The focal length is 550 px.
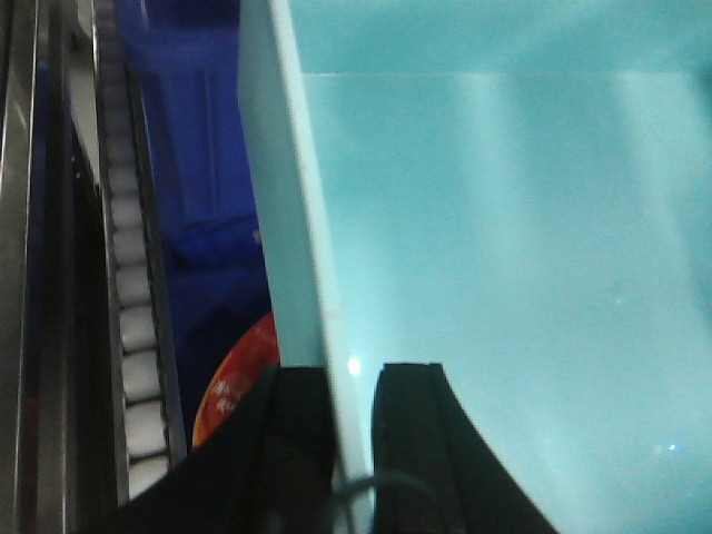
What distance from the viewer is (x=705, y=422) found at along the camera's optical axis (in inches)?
9.23

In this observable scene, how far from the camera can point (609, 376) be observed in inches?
9.18

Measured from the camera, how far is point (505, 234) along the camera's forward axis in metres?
0.239

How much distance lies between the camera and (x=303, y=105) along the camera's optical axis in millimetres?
131

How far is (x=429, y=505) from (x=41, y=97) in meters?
0.479

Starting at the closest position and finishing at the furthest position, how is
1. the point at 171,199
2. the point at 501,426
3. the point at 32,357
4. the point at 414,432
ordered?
the point at 414,432 < the point at 501,426 < the point at 32,357 < the point at 171,199

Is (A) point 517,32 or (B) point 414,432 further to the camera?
(A) point 517,32

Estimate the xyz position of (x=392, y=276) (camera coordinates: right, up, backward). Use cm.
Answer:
(2.0, -1.4, -22.5)

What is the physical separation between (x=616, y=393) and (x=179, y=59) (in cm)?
28.7

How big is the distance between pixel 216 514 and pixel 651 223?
0.833 feet

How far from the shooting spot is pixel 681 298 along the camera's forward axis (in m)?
0.252

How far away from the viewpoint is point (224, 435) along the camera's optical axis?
8.8cm

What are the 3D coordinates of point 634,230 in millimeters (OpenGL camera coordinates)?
(135, 5, -256)

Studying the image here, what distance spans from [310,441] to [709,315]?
0.222m

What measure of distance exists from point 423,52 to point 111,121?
0.362 metres

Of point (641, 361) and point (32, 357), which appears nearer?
point (641, 361)

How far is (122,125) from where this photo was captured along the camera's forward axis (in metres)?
0.501

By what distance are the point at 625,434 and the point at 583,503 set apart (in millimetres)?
35

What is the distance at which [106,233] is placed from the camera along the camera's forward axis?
1.445 feet

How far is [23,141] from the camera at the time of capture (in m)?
0.417

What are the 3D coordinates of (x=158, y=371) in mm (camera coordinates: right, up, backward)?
(-129, -90, -387)

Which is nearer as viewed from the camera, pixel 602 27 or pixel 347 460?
pixel 347 460

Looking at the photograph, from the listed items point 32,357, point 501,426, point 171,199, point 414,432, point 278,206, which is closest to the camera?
point 414,432
